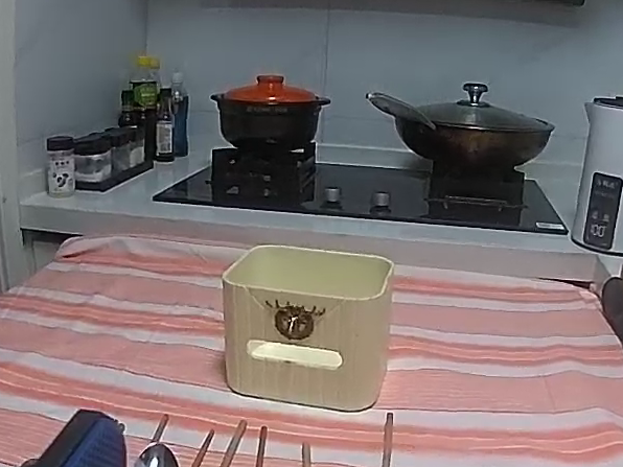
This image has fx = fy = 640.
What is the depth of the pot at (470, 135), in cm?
121.8
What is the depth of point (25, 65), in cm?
103.4
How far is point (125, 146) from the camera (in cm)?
130.4
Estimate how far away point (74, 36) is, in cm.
118.7
